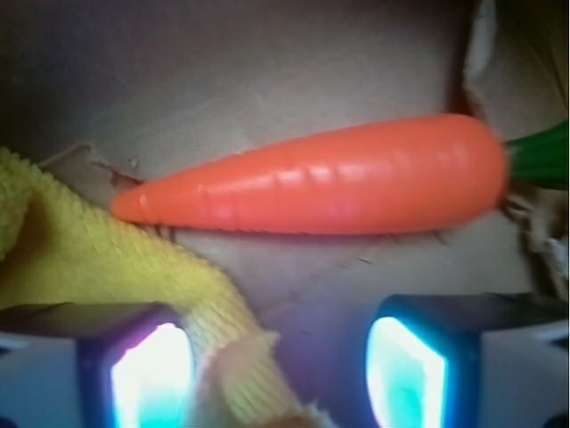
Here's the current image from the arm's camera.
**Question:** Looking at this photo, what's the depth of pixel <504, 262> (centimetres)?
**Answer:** 9.4 centimetres

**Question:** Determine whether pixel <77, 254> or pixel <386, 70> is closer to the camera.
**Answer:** Pixel <77, 254>

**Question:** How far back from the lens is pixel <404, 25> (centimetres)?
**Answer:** 9.6 centimetres

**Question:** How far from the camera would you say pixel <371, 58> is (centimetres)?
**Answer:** 9.7 centimetres

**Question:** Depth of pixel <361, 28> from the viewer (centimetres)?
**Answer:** 9.6 centimetres

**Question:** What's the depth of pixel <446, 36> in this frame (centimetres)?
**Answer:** 9.7 centimetres

